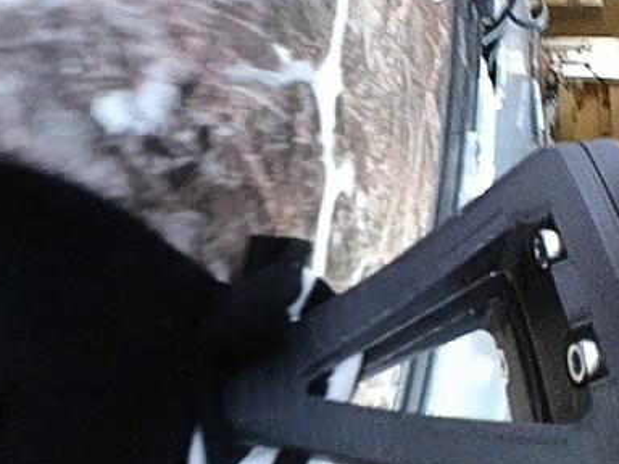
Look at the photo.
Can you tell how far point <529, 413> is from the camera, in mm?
102 mm
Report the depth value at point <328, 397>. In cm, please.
10.0 cm
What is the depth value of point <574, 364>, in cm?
8.3 cm
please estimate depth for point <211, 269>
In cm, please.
10.4 cm
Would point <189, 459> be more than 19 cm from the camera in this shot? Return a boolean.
False
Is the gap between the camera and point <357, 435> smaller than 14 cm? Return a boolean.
True
